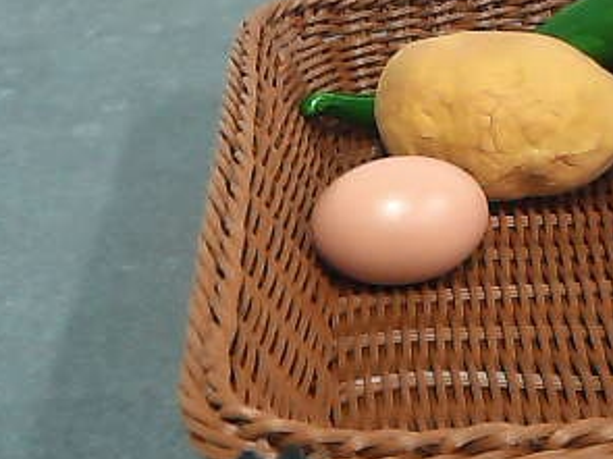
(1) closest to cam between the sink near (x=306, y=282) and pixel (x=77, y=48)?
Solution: No sink in view, so I can't say.
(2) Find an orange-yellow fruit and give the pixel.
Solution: (x=505, y=111)
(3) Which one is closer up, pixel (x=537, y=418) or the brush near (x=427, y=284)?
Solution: I don't see any brush in this image.
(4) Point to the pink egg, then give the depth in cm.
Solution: (x=402, y=219), 30.6 centimetres
